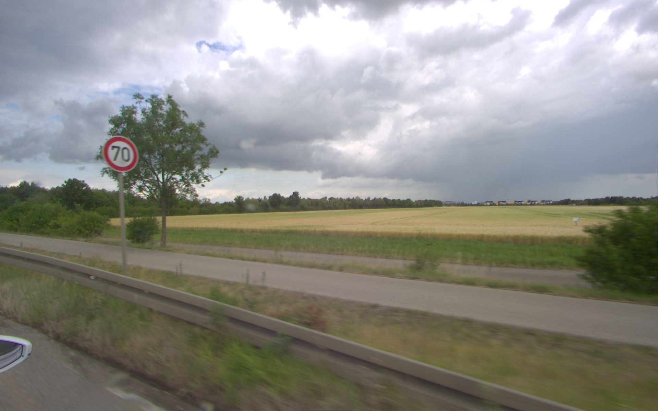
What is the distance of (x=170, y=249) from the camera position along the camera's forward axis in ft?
44.5

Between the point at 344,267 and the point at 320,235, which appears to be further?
the point at 320,235

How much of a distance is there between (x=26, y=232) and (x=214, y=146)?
661 inches

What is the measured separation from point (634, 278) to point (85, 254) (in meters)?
15.5

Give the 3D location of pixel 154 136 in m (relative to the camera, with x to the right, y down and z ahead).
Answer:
(-7.31, -3.02, 14.07)

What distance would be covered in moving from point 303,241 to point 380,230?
5.36 m

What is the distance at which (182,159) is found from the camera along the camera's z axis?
14.2 meters

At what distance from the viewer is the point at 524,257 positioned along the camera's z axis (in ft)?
47.3

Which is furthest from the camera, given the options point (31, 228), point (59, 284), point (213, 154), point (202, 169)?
point (31, 228)

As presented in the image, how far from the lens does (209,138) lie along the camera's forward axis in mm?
15489

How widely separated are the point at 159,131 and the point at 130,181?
2.34 metres

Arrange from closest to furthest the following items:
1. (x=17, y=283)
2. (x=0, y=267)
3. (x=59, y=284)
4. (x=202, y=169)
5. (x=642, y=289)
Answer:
(x=59, y=284) → (x=17, y=283) → (x=642, y=289) → (x=0, y=267) → (x=202, y=169)

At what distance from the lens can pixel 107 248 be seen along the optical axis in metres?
14.1

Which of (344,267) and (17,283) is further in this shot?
(344,267)

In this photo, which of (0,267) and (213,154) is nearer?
(0,267)

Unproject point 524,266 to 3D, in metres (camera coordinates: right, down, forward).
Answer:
(7.44, 2.00, 12.86)

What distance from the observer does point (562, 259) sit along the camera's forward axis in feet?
44.4

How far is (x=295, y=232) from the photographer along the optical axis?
2669 centimetres

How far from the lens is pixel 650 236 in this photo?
6.67m

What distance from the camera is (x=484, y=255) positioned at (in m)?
14.3

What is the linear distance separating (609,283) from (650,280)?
2.17 feet

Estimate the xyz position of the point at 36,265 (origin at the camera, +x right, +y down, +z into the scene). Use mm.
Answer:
(-5160, 919, 5925)

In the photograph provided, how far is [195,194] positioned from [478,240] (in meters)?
15.5
